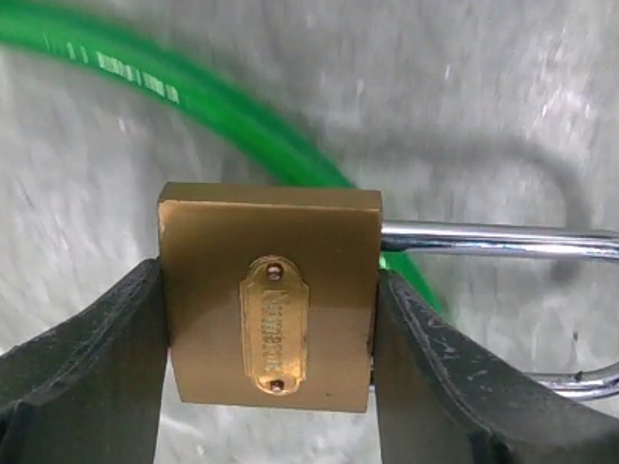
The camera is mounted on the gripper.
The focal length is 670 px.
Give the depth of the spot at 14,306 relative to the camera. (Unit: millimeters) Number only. 187
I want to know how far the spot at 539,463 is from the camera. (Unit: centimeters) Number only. 3
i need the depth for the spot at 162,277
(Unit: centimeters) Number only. 14
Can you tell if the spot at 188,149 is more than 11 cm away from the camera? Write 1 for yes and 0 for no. 1
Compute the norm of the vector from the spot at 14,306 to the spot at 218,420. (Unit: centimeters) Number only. 12
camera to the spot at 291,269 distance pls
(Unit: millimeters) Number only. 133
